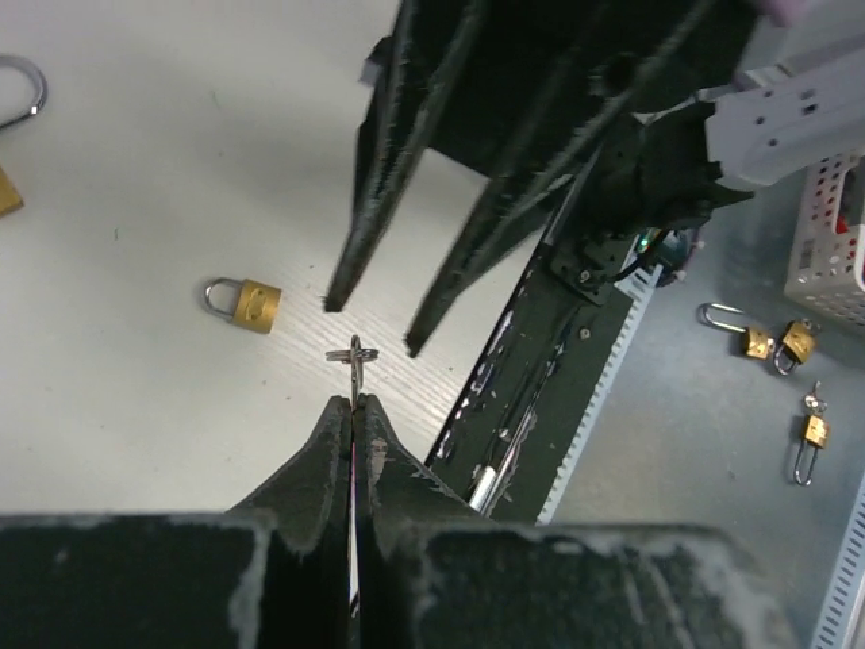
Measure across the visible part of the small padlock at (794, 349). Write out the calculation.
Real span ≈ 6.5 cm
Edges: (784, 373), (808, 320)
Apparent span = √((808 − 784)² + (373 − 320)²) = 58 px
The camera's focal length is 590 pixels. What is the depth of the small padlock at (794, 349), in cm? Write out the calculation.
Depth = focal length × real span / apparent span = 590 × 6.5 / 58 = 66.1 cm
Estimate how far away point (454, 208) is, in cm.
53.0
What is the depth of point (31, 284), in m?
0.421
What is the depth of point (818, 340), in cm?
64.4
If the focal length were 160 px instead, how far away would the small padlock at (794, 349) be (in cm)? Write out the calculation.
Depth = focal length × real span / apparent span = 160 × 6.5 / 58 = 17.9 cm
